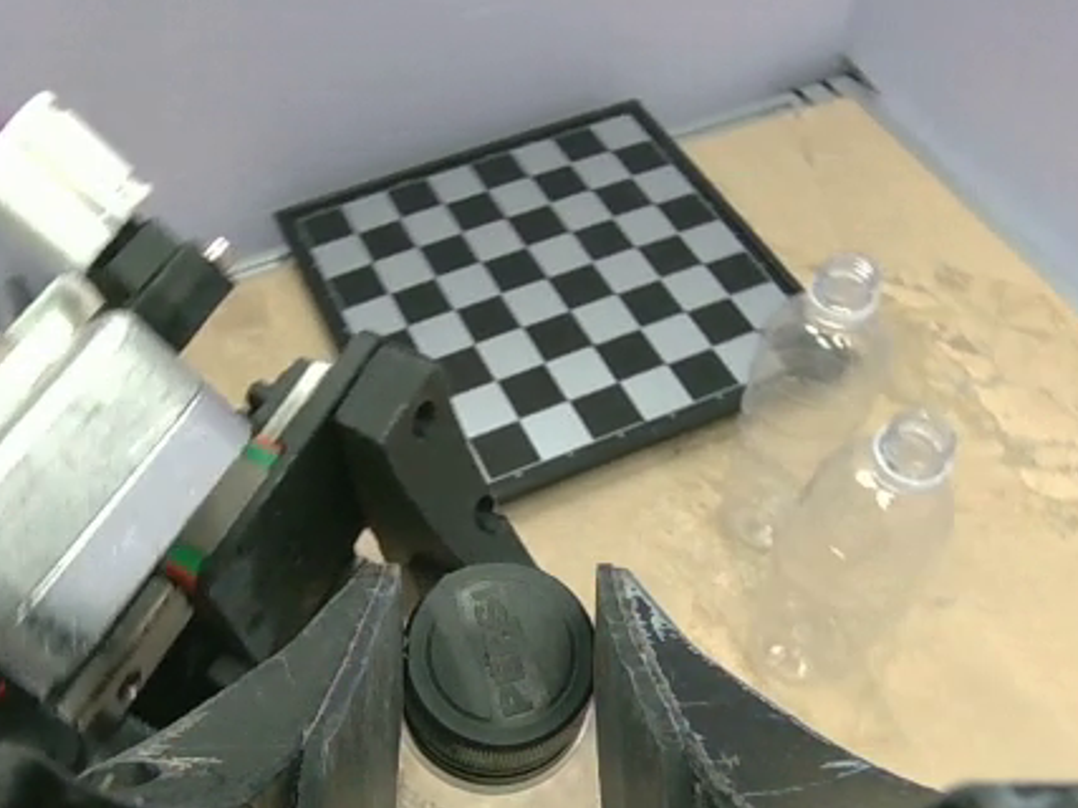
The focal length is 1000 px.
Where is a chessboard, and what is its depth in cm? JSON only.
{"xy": [586, 291], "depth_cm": 69.9}
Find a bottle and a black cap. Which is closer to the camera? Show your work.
Bottle: pixel (819, 372), depth ≈ 47.7 cm
Black cap: pixel (498, 645), depth ≈ 13.0 cm
Compare the depths: 13.0 < 47.7
Answer: black cap
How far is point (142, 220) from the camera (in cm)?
13.1
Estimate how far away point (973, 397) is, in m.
0.67
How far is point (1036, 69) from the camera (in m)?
0.72
